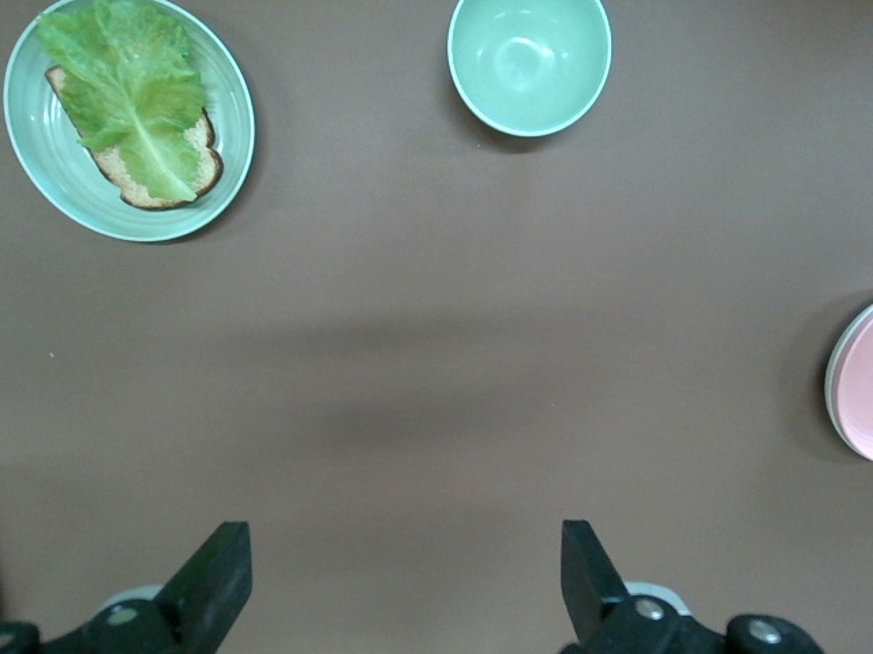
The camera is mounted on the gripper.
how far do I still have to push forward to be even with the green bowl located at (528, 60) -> 326 mm
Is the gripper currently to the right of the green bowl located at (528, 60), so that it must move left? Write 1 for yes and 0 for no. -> 0
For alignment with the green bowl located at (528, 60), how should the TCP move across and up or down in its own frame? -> right by 87 mm / up by 276 mm
